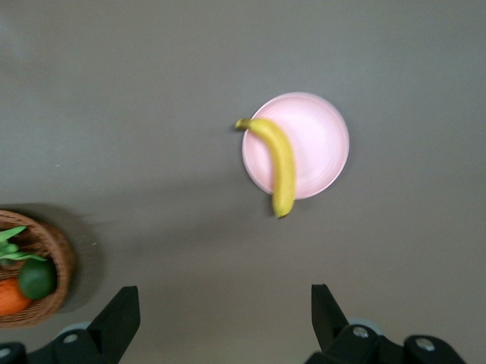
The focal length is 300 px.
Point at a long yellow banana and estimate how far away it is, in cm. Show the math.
Location: (266, 129)
Endpoints: (255, 119), (293, 203)
Size in the image = sqrt((293 - 255)**2 + (203 - 119)**2) = 92 px
True size ~ 17.1 cm
Distance from the camera = focal length * true size / size in the image = 300 * 17.1 / 92 = 55.8 cm
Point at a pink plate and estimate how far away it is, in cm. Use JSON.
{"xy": [314, 128], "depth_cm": 56.3}
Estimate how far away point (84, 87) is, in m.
0.571
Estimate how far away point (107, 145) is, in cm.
58.8
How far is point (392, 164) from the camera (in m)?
0.573
